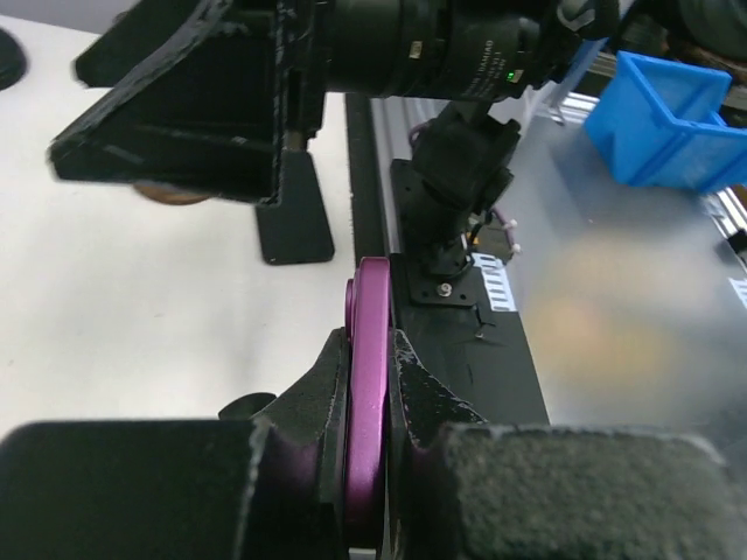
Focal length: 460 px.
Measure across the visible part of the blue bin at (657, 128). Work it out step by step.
True size ≈ 17.7 cm
Opposite edges: (662, 184), (675, 62)
Size in the image = √((675 − 662)² + (184 − 62)²) = 123 px
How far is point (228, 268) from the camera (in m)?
0.412
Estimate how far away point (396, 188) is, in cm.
51.2
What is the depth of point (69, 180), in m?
0.167
